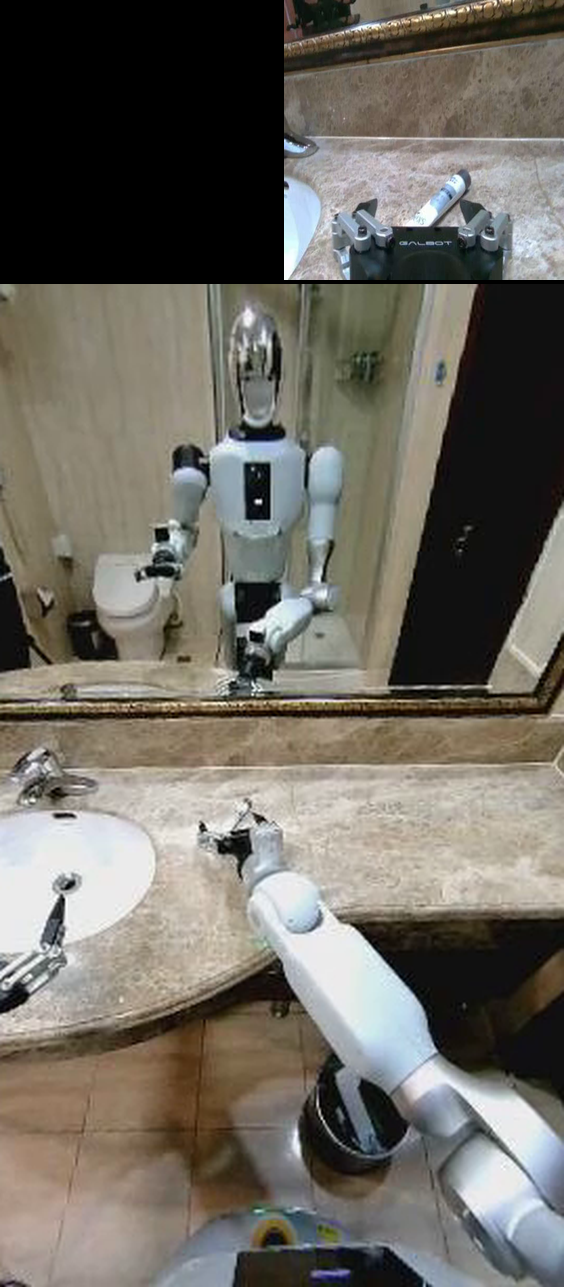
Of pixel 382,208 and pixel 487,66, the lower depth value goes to pixel 382,208.
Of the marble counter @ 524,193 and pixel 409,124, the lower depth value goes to the marble counter @ 524,193.
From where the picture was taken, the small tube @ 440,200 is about 9.4 in away.
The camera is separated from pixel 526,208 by 9.4 in.
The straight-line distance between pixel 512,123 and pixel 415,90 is 7.5 in.
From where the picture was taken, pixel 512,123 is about 14.5 in away.
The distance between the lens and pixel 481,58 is 13.7 in.
